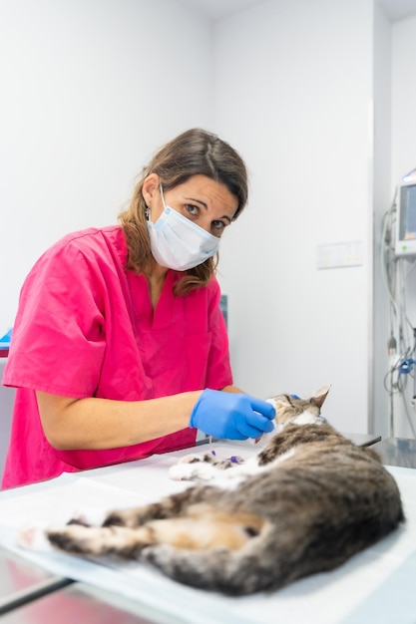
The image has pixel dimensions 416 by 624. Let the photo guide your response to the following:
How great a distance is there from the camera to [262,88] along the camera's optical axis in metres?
3.01

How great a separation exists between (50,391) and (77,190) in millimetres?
1530

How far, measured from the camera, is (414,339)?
269 centimetres

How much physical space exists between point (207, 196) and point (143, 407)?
57 centimetres

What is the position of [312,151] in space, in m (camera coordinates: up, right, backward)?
(0.88, 0.57, -2.80)

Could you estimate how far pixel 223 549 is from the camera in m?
0.56

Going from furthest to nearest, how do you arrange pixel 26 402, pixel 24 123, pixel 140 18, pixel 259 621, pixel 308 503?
pixel 140 18, pixel 24 123, pixel 26 402, pixel 308 503, pixel 259 621

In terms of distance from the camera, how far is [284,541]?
0.56 meters

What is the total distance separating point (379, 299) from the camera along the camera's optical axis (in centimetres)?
268

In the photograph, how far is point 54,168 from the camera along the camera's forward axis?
2.31 m

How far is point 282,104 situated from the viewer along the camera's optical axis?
9.60 ft

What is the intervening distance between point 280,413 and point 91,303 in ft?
1.92

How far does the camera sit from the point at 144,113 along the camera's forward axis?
9.09ft

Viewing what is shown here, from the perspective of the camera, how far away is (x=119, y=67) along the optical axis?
2.63 m

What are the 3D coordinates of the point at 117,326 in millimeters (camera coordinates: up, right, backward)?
(-36, -229, -1301)

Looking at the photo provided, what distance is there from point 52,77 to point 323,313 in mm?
1739

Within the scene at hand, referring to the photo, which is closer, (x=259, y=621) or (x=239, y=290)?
(x=259, y=621)

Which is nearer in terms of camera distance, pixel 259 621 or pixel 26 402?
pixel 259 621

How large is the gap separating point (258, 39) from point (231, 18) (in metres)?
0.27

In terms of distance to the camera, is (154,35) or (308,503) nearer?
(308,503)

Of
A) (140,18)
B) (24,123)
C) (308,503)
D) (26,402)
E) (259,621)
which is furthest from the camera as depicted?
(140,18)

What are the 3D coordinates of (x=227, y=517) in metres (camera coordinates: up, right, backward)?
(-0.25, 0.02, -0.61)

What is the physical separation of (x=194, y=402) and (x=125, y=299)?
36 centimetres
